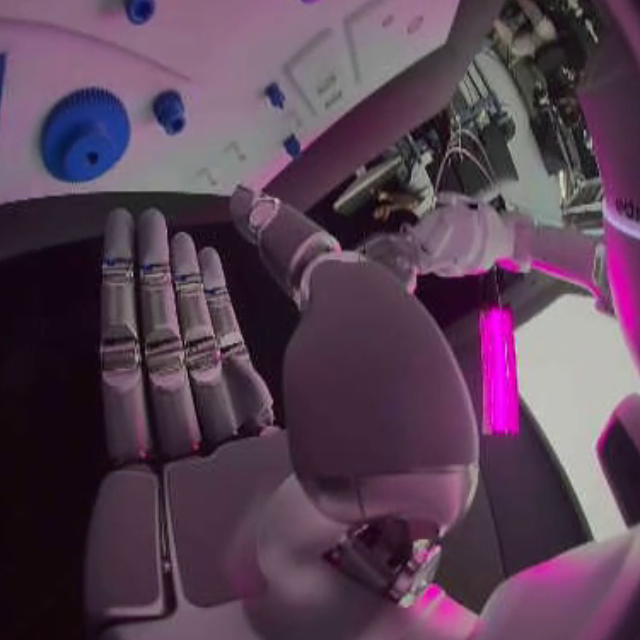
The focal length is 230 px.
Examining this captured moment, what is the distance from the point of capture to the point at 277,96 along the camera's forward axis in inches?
6.80

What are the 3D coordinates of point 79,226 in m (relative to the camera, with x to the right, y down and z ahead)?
(-0.234, -0.072, 0.135)

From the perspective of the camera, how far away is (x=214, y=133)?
17.9 centimetres

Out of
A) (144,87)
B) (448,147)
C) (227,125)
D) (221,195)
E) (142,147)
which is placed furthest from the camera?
(448,147)

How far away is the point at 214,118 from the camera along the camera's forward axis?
161 mm

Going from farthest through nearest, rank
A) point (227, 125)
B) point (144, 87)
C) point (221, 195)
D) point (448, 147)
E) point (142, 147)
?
point (448, 147) > point (221, 195) > point (227, 125) > point (142, 147) > point (144, 87)

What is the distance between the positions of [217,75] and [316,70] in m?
0.104

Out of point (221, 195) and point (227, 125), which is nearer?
point (227, 125)

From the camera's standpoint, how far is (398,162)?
57.86 inches

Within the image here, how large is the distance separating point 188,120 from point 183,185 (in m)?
0.089

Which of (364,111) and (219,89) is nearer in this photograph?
(219,89)

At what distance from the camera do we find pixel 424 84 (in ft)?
1.094

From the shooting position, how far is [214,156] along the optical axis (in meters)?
0.209

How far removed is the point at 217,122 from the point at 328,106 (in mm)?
154

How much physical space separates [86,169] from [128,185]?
0.079m

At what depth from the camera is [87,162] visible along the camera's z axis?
7.9 cm

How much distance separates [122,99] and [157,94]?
0.088 ft

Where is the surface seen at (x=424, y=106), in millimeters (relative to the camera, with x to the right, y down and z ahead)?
(271, -400, 437)

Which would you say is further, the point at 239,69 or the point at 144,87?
the point at 239,69

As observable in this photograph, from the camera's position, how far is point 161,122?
0.111 metres

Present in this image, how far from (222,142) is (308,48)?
0.386 feet

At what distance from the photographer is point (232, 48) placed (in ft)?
0.355

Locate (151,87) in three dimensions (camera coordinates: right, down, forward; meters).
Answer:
(-0.108, -0.125, 0.093)
